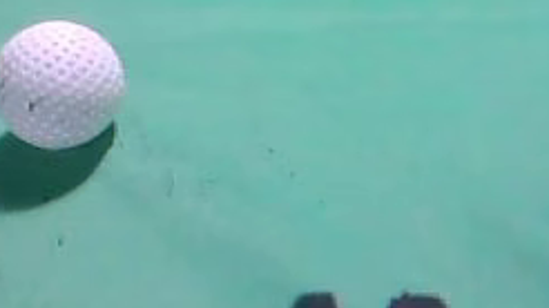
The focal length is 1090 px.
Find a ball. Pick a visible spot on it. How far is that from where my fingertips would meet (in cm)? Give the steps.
Where the fingertips would meet: pixel (356, 285), depth ≈ 12.1 cm
Ball: pixel (61, 81), depth ≈ 32.2 cm
Ahead = object depth - fingertip depth = 32.2 - 12.1 = 20.1 cm
Right of the fingertips ≈ -8.8 cm
Down from the fingertips ≈ -1.8 cm
Distance = sqrt(ahead^2 + right^2 + down^2) = sqrt(20.1^2 + (-8.8)^2 + (-1.8)^2) = 22.0 cm
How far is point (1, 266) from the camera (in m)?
0.307
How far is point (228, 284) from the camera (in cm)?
29.3
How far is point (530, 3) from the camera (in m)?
0.389
